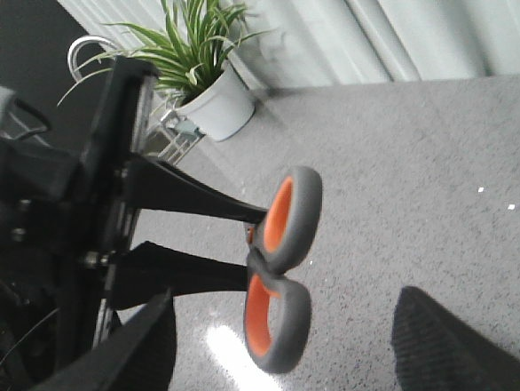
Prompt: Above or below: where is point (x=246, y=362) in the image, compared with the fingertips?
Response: Below.

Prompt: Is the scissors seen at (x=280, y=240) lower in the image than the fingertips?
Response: No.

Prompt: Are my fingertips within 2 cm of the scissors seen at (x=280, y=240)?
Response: No.

